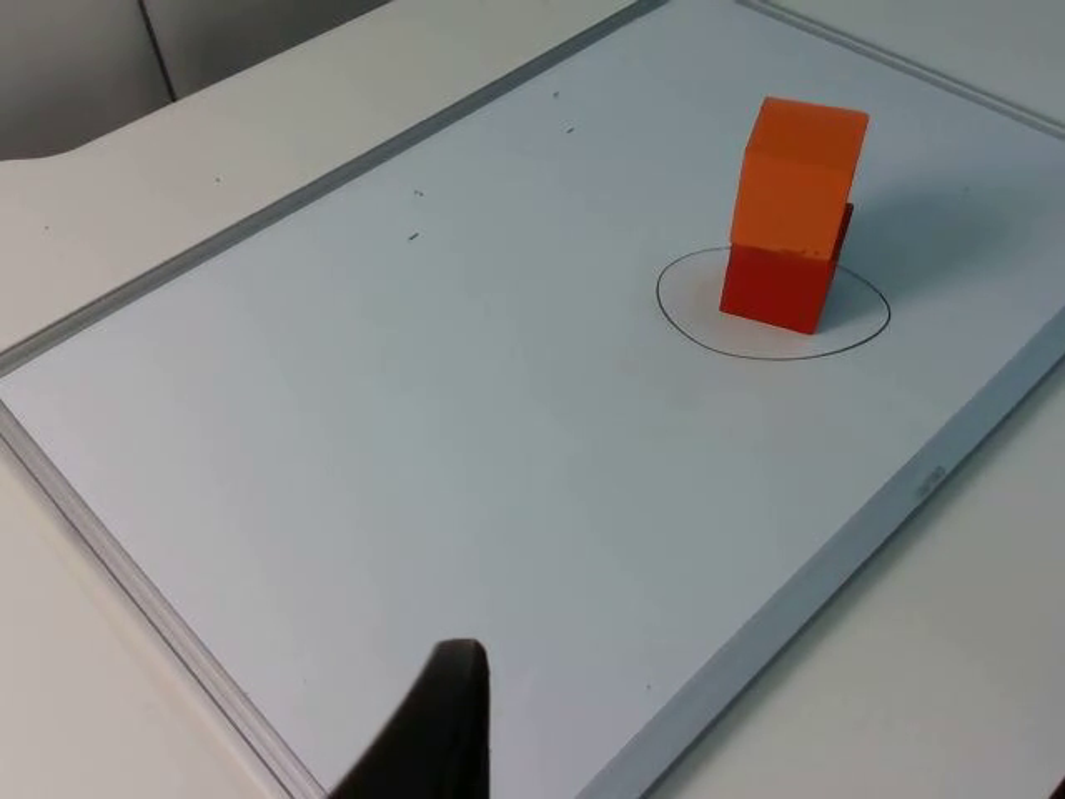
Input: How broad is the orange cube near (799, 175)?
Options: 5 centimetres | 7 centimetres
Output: 5 centimetres
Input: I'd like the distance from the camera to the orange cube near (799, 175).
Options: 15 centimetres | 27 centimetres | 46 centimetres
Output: 46 centimetres
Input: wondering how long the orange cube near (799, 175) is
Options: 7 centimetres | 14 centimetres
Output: 7 centimetres
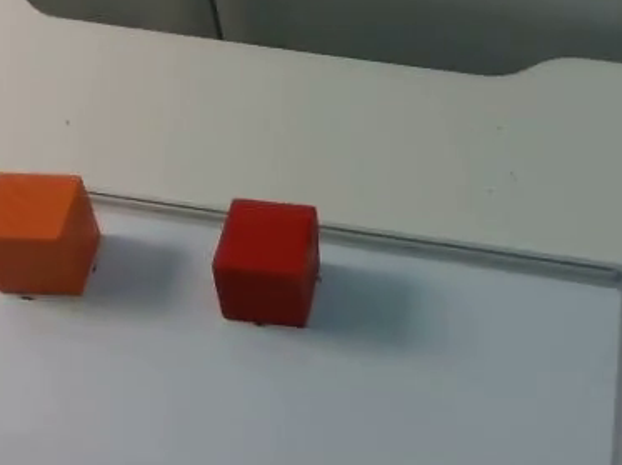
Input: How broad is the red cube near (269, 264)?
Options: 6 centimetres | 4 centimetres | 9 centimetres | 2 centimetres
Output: 6 centimetres
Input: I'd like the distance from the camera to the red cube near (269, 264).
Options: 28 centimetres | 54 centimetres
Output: 54 centimetres
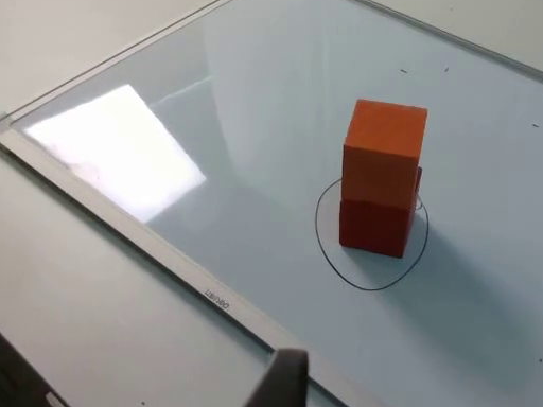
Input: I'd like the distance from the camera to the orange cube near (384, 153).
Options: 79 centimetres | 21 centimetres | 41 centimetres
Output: 41 centimetres
